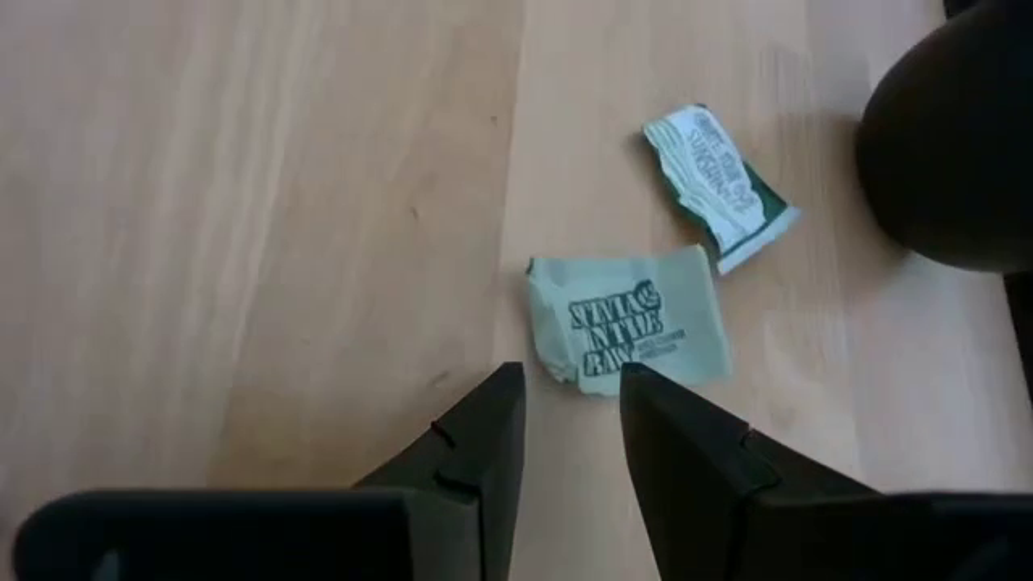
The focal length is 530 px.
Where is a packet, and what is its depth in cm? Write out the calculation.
Pixel: (722, 192)
Edge pixels: (681, 110), (761, 246)
Span in pixels = sqrt((761 - 681)**2 + (246 - 110)**2) = 158 px
Actual span ~ 4.8 cm
Depth = focal length * actual span / span in pixels = 530 * 4.8 / 158 = 16.1 cm
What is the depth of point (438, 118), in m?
0.121
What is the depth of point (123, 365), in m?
0.079
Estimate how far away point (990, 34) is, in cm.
17.7
